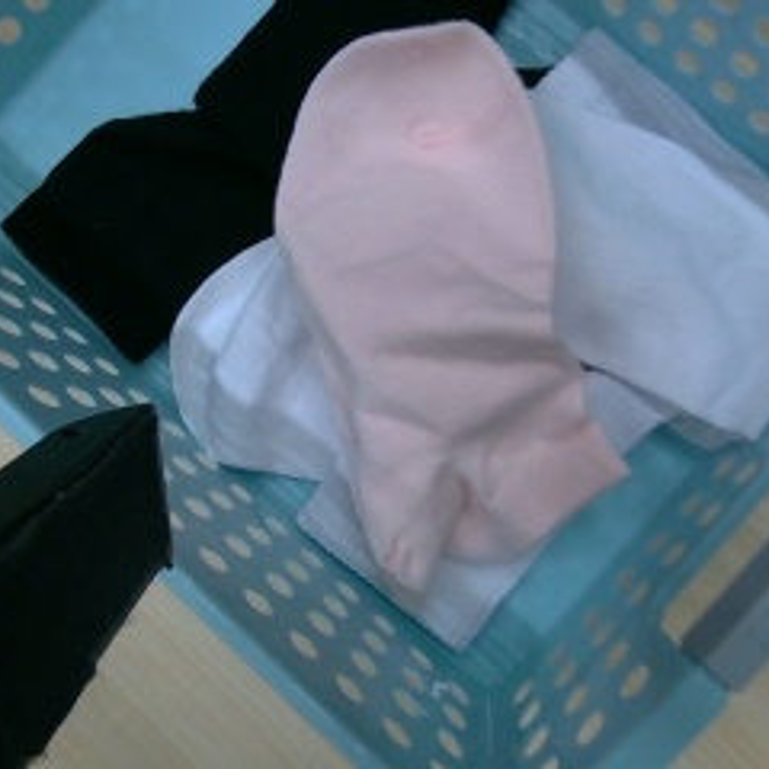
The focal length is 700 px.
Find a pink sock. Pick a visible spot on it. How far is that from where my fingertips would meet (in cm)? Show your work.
Where the fingertips would meet: at (493, 424), depth ≈ 11.2 cm
Pink sock: at (411, 216), depth ≈ 19.0 cm
Ahead = object depth - fingertip depth = 19.0 - 11.2 = 7.8 cm
Right of the fingertips ≈ -1.6 cm
Down from the fingertips ≈ -5.2 cm
Distance = √(ahead² + right² + down²) = √(7.8² + (-1.6)² + (-5.2)²) = 9.5 cm
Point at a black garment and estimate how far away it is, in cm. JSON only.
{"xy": [152, 203], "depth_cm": 23.5}
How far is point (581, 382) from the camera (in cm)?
18.3
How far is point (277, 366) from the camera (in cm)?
22.7
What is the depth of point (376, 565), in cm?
22.2
